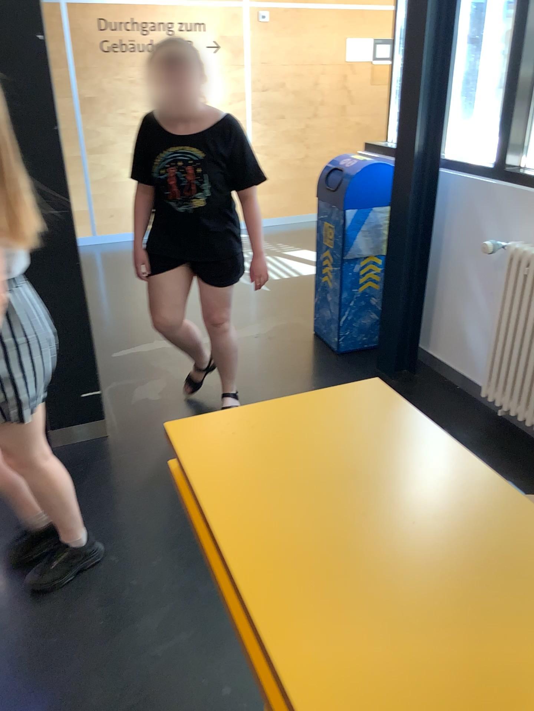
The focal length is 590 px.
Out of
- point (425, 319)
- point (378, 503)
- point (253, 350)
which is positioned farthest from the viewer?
point (253, 350)

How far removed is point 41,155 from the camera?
6.59 feet

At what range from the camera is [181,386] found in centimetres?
313

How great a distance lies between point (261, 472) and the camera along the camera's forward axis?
1.04 m

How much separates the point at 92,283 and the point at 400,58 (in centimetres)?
263

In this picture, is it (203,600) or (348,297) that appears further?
(348,297)

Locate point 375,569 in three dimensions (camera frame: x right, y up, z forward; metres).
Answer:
(0.15, -0.31, 0.83)

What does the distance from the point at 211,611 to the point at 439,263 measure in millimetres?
2124

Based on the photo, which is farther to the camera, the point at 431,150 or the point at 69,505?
the point at 431,150

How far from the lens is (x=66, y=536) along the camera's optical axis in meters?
2.00

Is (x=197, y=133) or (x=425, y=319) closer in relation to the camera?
(x=197, y=133)

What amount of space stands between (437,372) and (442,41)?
1.64m

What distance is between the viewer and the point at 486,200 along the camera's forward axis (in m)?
2.70

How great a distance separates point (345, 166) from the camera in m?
3.17

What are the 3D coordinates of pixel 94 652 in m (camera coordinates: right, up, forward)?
(-0.50, -0.89, 1.72)

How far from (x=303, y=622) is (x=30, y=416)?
114cm

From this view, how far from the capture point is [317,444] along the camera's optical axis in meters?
1.11

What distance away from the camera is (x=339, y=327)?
11.5 ft

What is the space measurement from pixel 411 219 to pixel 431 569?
2.31 m

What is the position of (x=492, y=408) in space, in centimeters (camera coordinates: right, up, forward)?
(108, -29, 283)

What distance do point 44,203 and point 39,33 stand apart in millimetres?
620

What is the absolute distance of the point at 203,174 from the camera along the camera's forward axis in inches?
93.4

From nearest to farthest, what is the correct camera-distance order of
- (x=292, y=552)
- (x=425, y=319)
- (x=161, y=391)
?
(x=292, y=552) < (x=161, y=391) < (x=425, y=319)
